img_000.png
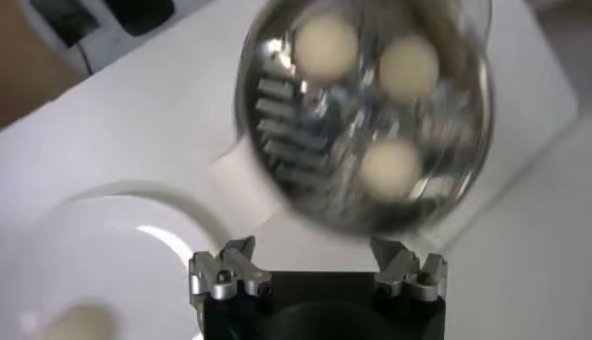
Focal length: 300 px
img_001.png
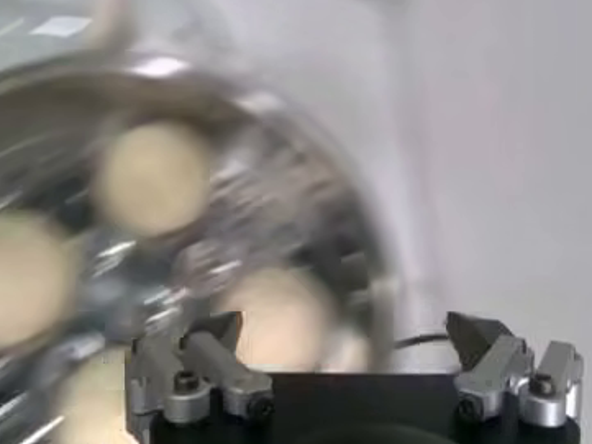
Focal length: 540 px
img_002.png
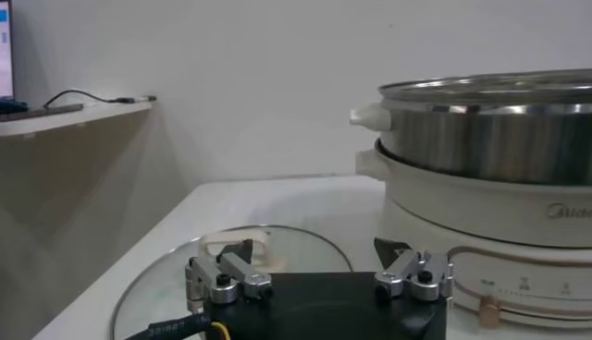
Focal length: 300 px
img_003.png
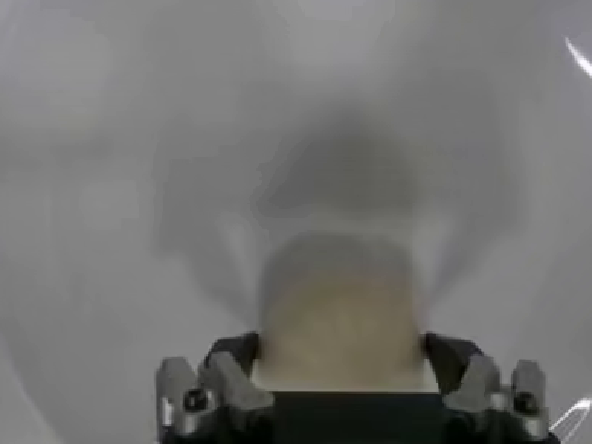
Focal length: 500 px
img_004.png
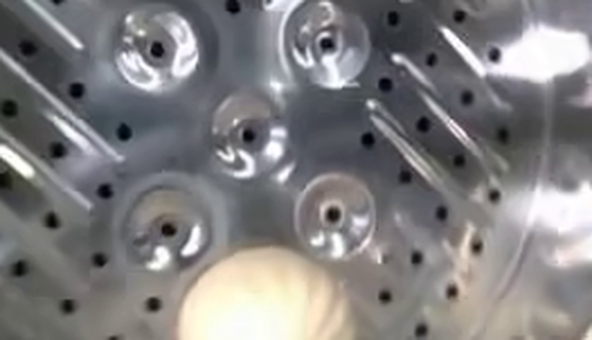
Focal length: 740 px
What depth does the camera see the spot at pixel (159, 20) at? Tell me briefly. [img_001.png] Around 25.1 inches.
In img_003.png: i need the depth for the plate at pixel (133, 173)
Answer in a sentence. It's roughly 9.1 inches from the lens.
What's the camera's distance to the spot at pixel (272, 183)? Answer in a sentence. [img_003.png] The spot at pixel (272, 183) sits about 9.4 inches away.
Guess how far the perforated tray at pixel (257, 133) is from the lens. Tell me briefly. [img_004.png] About 13.2 inches.
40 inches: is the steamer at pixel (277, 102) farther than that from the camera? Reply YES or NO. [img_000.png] NO
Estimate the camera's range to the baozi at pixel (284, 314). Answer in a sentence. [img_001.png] The baozi at pixel (284, 314) sits about 13.3 inches away.
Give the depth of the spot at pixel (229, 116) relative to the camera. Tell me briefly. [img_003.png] 9.2 inches or so.
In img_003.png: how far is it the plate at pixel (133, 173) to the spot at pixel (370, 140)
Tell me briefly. Roughly 4.4 inches in a straight line.
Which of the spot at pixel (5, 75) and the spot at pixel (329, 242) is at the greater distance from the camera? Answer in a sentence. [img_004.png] The more distant is the spot at pixel (329, 242).
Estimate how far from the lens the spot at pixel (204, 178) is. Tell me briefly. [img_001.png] Close to 14.7 inches.
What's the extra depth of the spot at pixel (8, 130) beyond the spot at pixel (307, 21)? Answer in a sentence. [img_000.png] I'd say 2.7 inches.
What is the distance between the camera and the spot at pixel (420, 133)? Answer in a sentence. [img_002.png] It's 11.3 inches away.
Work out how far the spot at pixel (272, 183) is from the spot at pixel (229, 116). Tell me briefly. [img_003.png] Somewhere around 1.4 inches.
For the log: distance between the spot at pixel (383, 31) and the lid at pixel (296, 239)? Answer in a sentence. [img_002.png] It's about 18.2 inches.
